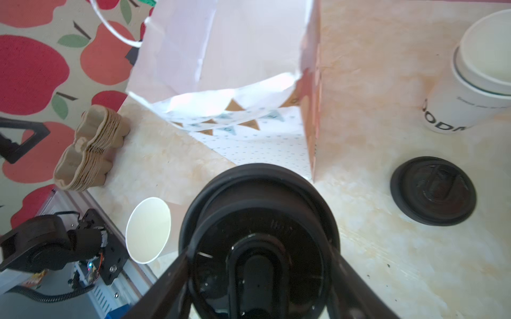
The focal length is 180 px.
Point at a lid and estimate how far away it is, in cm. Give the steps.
Pixel: (432, 188)
Opposite edges: (431, 224), (435, 157)
Span in the image = √((435 − 431)² + (224 − 157)²) = 67 px
Physical span ≈ 8.5 cm
Depth = focal length × physical span ÷ span in the image = 180 × 8.5 ÷ 67 = 22.8 cm
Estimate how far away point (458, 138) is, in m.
0.267
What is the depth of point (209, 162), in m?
0.407
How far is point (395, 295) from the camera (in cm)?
24.1
